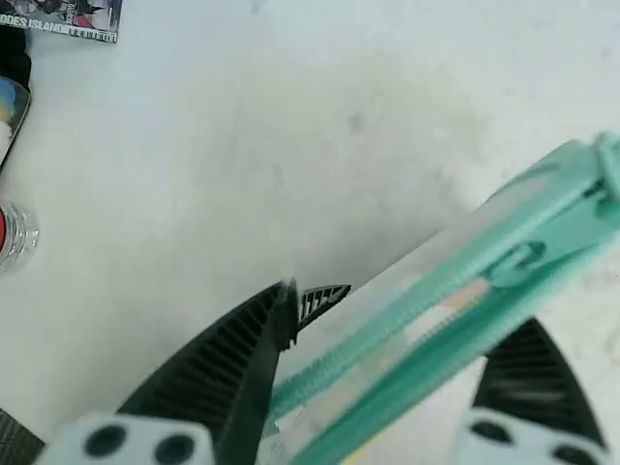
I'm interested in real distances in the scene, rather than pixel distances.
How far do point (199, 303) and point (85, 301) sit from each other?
0.304 ft

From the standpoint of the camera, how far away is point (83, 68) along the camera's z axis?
344 millimetres

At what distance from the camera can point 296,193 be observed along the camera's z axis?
0.303 meters

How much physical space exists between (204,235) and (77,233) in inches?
4.17

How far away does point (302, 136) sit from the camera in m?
0.305

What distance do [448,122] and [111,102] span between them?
25.1 centimetres

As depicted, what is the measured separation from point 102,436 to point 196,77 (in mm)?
296

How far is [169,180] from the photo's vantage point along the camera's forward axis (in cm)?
32.4

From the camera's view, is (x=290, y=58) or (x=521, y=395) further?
(x=290, y=58)

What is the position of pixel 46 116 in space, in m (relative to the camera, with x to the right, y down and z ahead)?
(-0.218, -0.093, 0.349)

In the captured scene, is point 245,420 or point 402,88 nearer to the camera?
point 245,420

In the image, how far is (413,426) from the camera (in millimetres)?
277

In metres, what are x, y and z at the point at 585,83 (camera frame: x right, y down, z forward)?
(0.162, -0.091, 0.267)

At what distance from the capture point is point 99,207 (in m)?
0.335

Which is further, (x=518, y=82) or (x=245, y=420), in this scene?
(x=518, y=82)

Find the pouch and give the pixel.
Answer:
(465,292)

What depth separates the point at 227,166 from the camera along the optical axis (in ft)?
1.036

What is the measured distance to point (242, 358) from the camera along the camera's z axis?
103 millimetres
